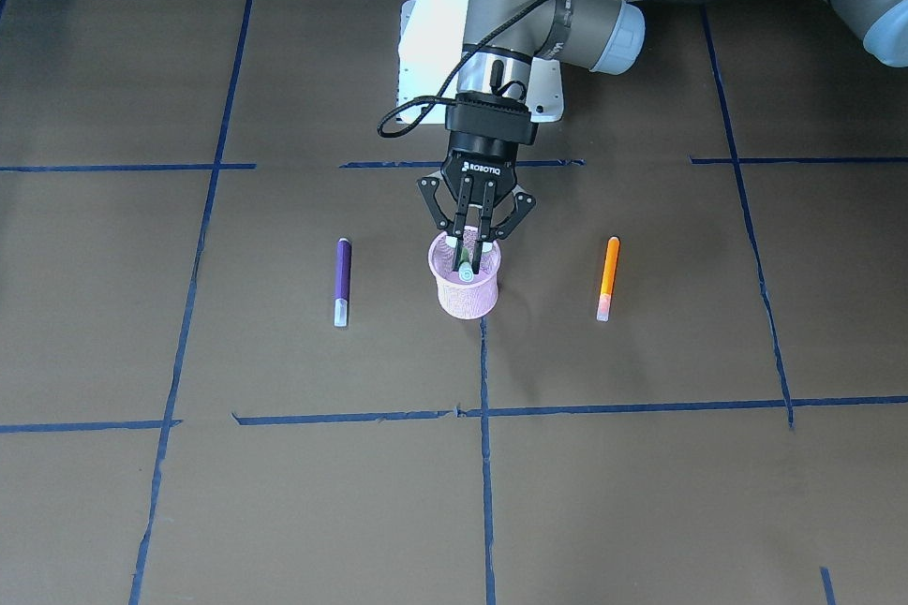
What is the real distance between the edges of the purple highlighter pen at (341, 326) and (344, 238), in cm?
13.2
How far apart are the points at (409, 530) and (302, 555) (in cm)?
12.6
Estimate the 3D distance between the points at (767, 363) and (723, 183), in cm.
30.3
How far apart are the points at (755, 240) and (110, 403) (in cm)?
90.7
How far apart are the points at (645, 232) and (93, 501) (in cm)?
80.0
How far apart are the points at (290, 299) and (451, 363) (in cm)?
24.1
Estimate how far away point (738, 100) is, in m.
1.07
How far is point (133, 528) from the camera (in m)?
0.76
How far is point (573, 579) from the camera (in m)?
0.76
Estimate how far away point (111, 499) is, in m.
0.77
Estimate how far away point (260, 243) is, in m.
0.92
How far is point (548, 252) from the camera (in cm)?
93.6
